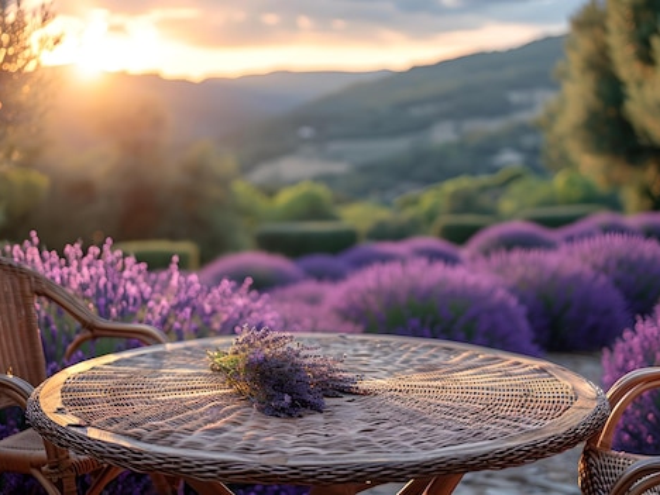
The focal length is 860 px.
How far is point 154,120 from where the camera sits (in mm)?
14415

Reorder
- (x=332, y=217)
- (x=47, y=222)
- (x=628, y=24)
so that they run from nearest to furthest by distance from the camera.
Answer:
(x=628, y=24) < (x=47, y=222) < (x=332, y=217)

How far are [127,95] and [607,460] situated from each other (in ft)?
43.7

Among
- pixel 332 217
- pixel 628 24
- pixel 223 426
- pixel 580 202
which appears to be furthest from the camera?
pixel 580 202

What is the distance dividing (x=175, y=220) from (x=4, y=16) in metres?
10.3

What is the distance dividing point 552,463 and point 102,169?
453 inches

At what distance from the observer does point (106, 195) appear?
14171 mm

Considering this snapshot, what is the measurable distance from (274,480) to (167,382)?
84cm

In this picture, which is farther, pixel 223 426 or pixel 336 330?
pixel 336 330

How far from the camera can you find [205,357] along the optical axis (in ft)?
9.05

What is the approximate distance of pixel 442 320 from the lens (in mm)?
5445

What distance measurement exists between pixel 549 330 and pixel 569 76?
27.8 ft

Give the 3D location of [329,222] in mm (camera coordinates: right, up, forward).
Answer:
(-13, 498, 16847)

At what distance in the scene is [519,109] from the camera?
57.9 metres

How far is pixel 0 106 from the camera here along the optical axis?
414cm

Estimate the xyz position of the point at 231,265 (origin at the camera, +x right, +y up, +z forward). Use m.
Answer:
(-0.99, -0.19, 8.72)

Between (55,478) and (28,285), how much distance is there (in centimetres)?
100

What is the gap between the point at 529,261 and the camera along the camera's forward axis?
714 centimetres

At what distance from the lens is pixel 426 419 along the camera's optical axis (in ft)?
6.65

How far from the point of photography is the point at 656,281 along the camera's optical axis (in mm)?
7333

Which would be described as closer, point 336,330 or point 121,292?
point 121,292

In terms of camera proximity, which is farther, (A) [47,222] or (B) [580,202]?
(B) [580,202]

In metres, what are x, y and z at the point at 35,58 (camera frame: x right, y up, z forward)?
(-1.41, 0.91, 4.16)
